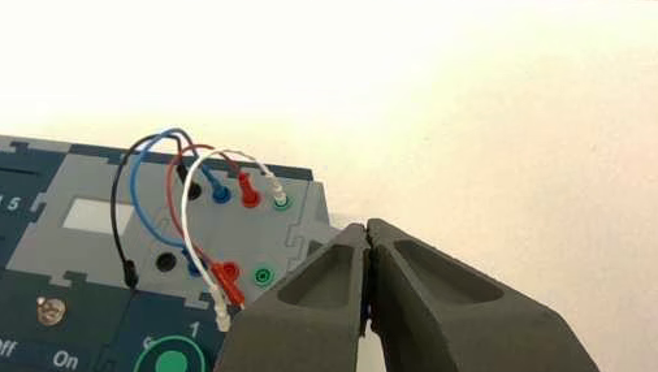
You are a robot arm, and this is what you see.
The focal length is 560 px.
[INFO] closest between the spot at pixel (302, 178) and the spot at pixel (594, 8): The spot at pixel (302, 178)
[INFO] the spot at pixel (552, 95) z-depth: 51.9 centimeters
[INFO] closer to viewer the spot at pixel (259, 0) vs the spot at pixel (262, 193): The spot at pixel (262, 193)
[INFO] depth to the spot at pixel (552, 285): 42.8 centimeters
[INFO] range to the spot at pixel (1, 223): 40.4 centimeters
